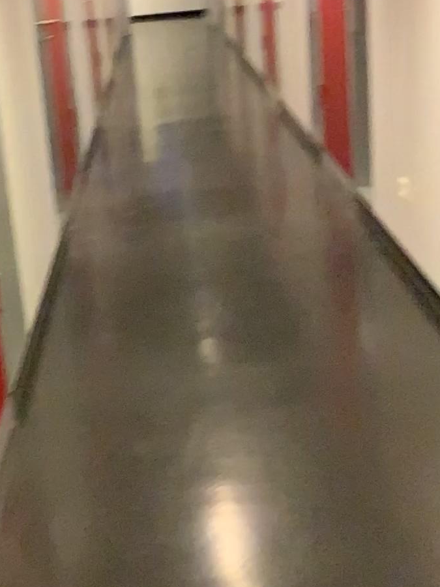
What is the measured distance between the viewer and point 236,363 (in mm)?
3548

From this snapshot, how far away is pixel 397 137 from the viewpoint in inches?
171

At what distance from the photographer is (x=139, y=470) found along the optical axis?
2.89 metres

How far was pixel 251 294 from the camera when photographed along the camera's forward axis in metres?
4.14

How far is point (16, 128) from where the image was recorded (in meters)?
3.83

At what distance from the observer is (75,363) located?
3.62 meters

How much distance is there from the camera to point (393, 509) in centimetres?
263

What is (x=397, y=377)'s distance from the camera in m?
3.35

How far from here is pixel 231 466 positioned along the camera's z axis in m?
2.89
